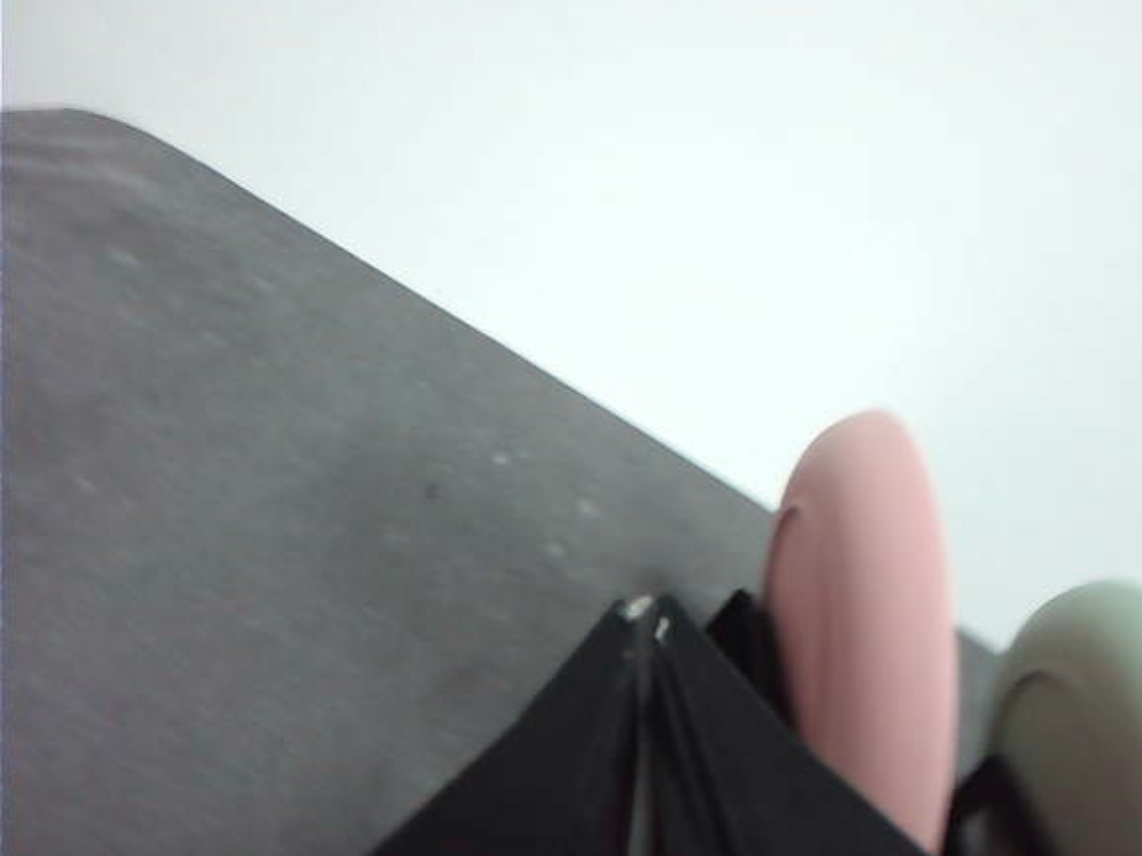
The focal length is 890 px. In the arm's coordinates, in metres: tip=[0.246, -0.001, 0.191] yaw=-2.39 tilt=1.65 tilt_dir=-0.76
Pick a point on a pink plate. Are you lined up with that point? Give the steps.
Pink plate: at (862, 618)
Where the gripper would land if lowered vertically: below the picture
Gap right in the picture ≈ 0.099 m
Gap up in the picture ≈ 0.148 m
Picture right, in the arm's axes = (cos(yaw), sin(yaw)) = (cos(-2.39), sin(-2.39)) = (-0.731, -0.683)
Picture up, in the arm's axes = (-sin(yaw), cos(yaw)) = (0.683, -0.731)
Move = gap right × picture right + gap up × picture up = 0.099 × (-0.731, -0.683) + 0.148 × (0.683, -0.731) = (0.029, -0.176) m
Goal = tip + move = (0.246, -0.001) + (0.029, -0.176) = (0.275, -0.177) m
Length of the move = √(0.029² + (-0.176)²) = 0.178 m
Lined up (within 0.02 m)? 0.178 ≥ 0.02, so no
